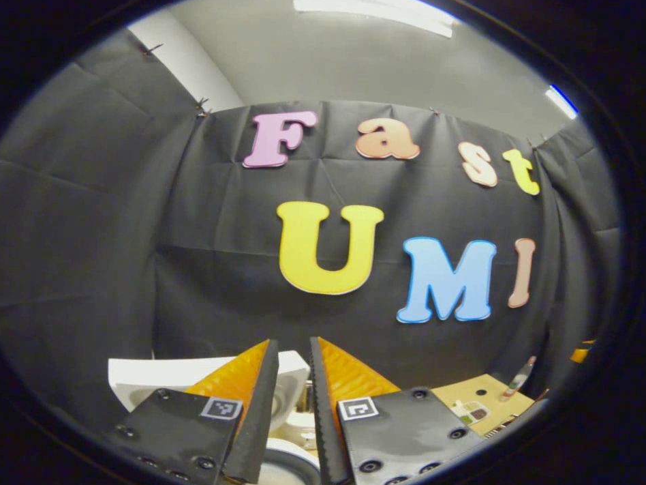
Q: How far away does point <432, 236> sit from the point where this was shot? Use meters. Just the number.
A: 0.707
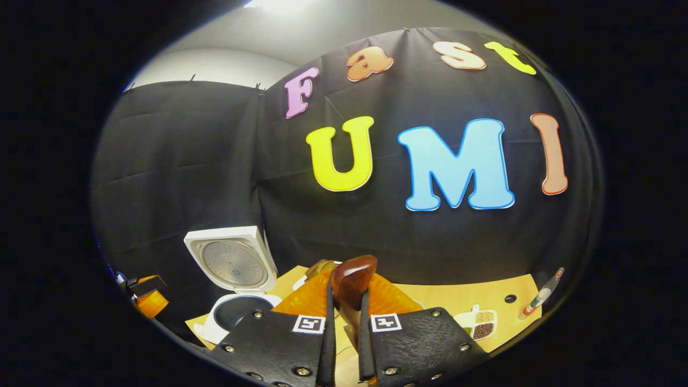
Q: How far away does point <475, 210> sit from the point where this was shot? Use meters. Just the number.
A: 0.416
